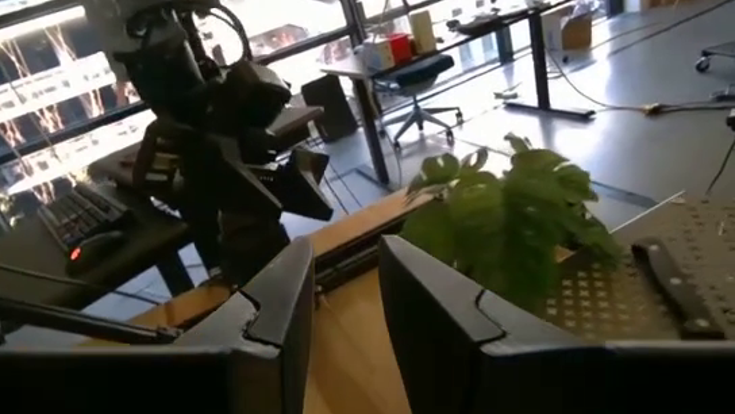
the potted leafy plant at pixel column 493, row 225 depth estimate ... 34.6 centimetres
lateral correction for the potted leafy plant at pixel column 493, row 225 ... right
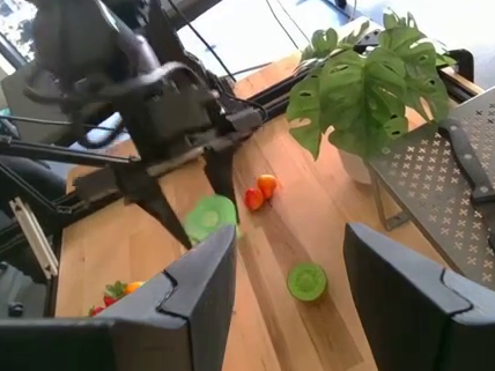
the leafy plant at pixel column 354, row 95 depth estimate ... 37.7 centimetres
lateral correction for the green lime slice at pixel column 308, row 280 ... right
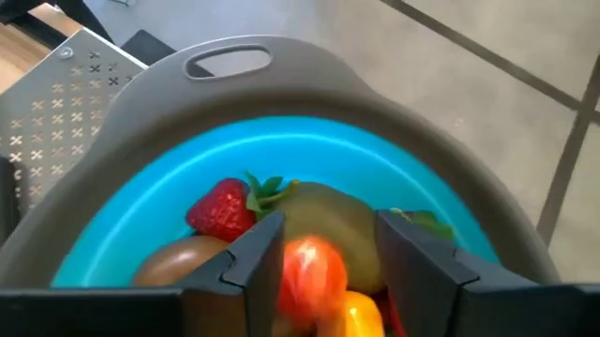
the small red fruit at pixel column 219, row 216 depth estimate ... 12.9 centimetres
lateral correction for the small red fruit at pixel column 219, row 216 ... left
